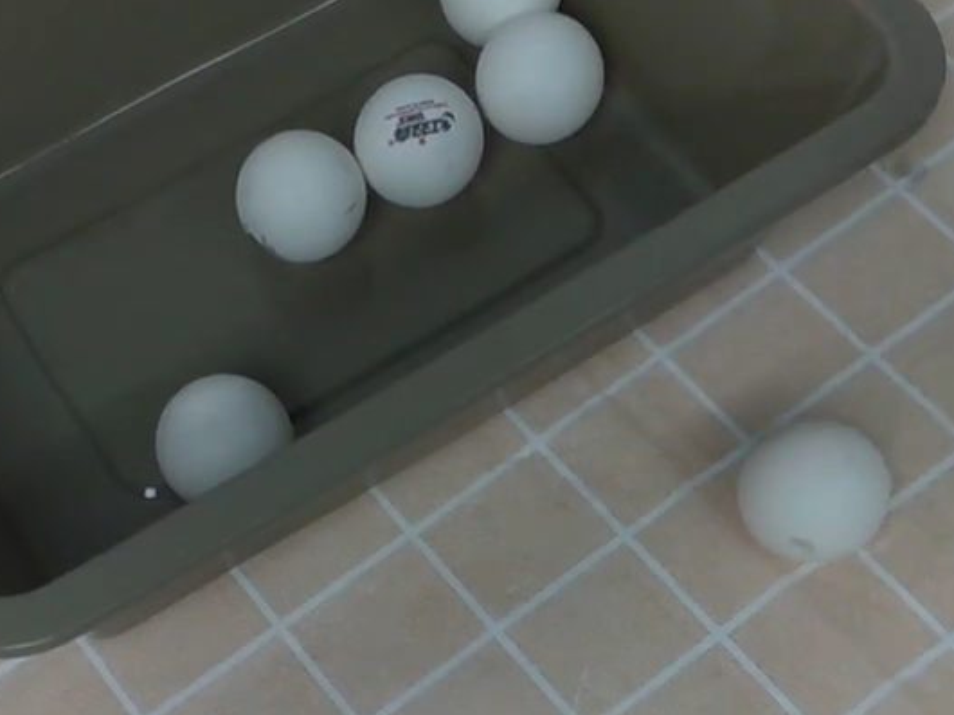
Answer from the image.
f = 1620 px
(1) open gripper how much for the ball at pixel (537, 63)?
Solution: The ball at pixel (537, 63): about 39 mm.
